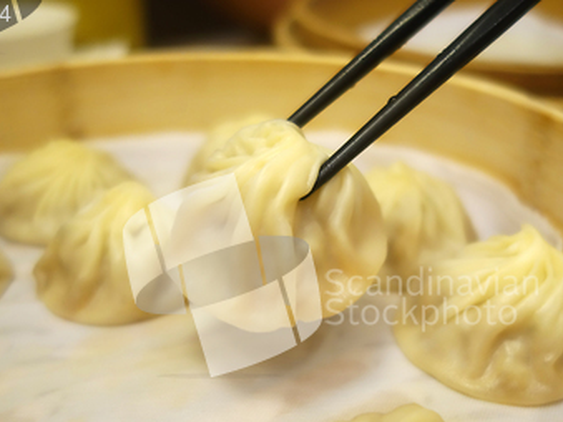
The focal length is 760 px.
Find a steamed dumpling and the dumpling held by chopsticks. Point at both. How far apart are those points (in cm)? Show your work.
Steamed dumpling: pixel (510, 323), depth: about 18.5 cm
Dumpling held by chopsticks: pixel (313, 218), depth: about 16.6 cm
Gap in the image plane: about 5.4 cm
Depth gap = 18.5 - 16.6 = 1.9 cm
Straight-line distance = sqrt(gap in the image plane^2 + depth gap^2) = sqrt(5.4^2 + 1.9^2) = 5.7 cm
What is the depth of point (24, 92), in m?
0.250
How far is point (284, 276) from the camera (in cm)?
16.6
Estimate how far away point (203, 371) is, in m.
0.185
